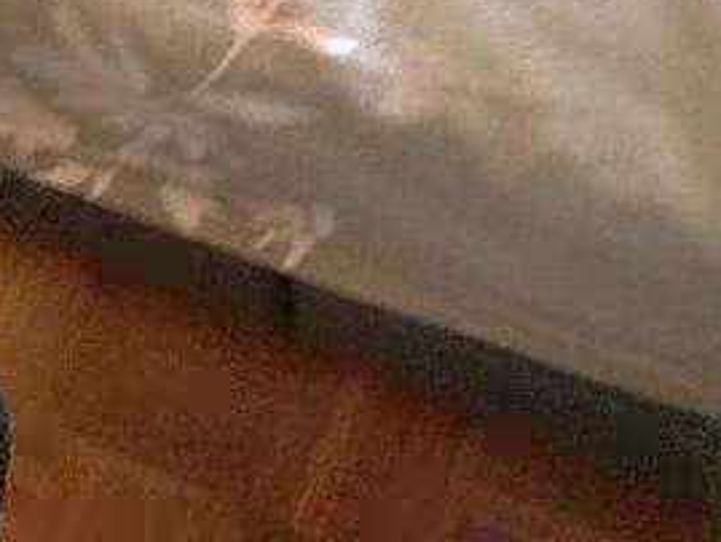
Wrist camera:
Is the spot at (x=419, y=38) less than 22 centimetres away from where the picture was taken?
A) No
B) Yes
A)
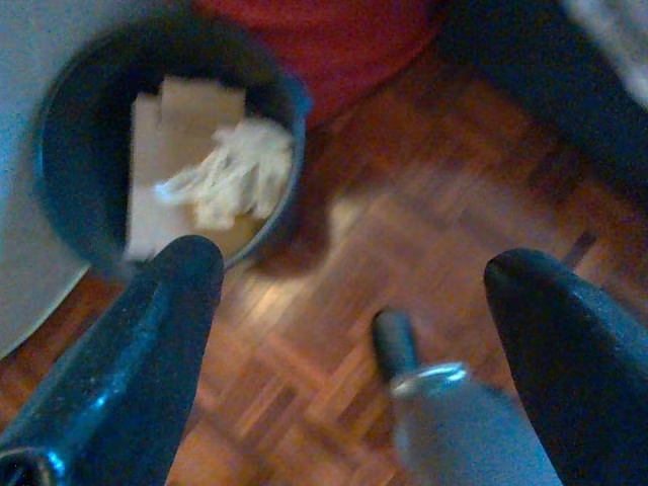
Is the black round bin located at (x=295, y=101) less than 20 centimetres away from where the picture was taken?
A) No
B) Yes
A)
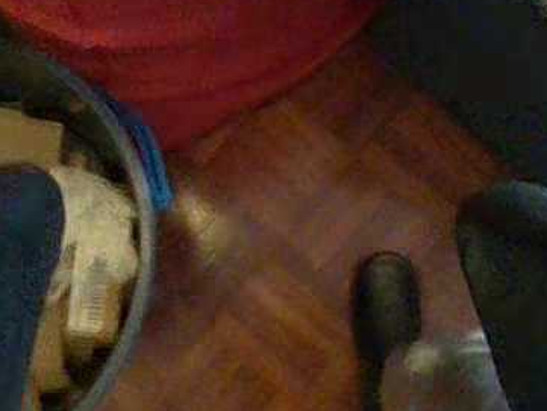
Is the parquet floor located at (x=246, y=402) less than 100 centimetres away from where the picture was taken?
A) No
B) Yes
B)
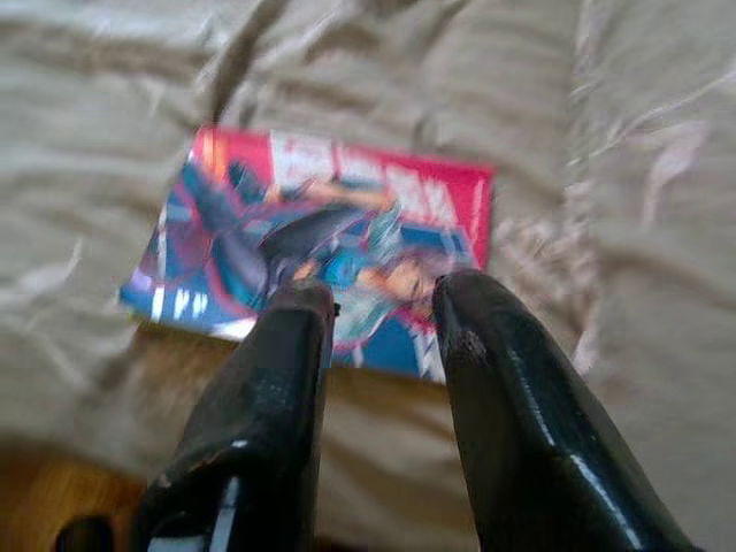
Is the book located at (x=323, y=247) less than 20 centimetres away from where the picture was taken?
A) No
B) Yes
A)
